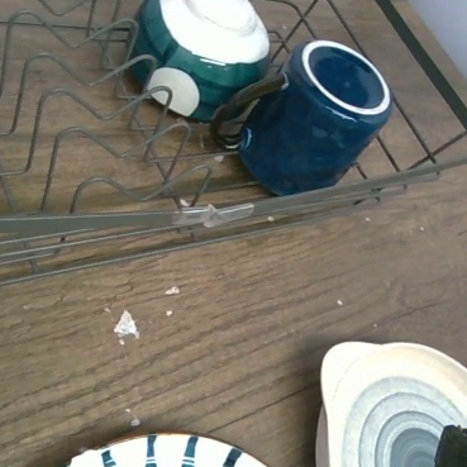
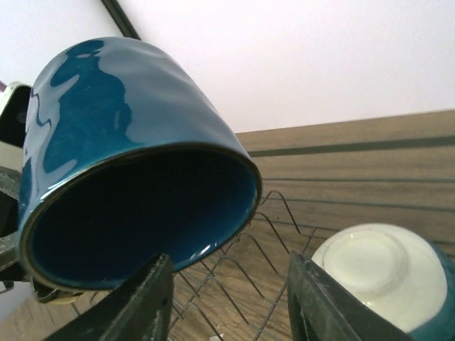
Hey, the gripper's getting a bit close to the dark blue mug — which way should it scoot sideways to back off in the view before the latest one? Left
